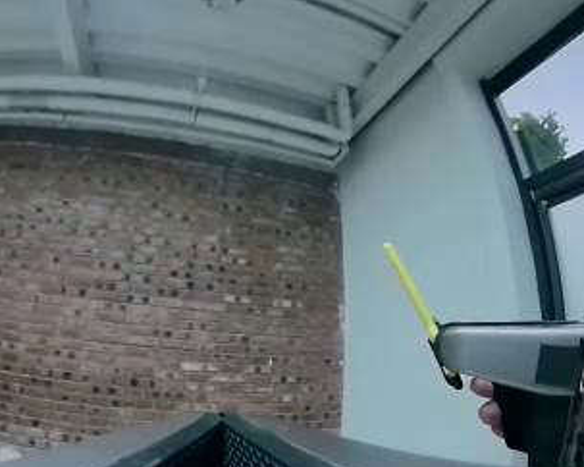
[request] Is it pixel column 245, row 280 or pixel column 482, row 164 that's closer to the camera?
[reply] Pixel column 482, row 164
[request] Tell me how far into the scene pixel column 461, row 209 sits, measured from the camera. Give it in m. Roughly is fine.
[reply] 1.3 meters
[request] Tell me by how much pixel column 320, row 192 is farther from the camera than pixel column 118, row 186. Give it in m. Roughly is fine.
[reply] 0.7 meters
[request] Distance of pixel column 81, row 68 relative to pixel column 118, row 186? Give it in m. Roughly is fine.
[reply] 0.7 meters
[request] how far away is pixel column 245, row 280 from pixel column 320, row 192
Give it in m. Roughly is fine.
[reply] 0.9 meters
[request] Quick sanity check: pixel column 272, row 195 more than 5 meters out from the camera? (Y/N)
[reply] N
